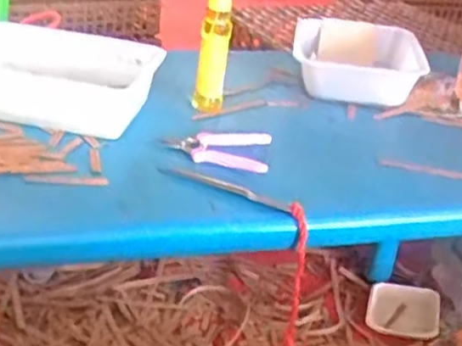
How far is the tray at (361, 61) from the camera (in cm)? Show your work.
Opposite edges: (292, 53), (430, 70)
True size parallel to the image plane ~ 22.6 cm
Size in the image = sqrt((430 - 292)**2 + (70 - 53)**2) = 139 px
Focal length ~ 670 px
Distance from the camera = focal length * true size / size in the image = 670 * 22.6 / 139 = 108.9 cm
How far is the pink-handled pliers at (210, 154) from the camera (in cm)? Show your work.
Opposite edges: (164, 141), (271, 142)
True size parallel to the image plane ~ 13.8 cm
Size in the image = sqrt((271 - 164)**2 + (142 - 141)**2) = 107 px
Distance from the camera = focal length * true size / size in the image = 670 * 13.8 / 107 = 86.4 cm
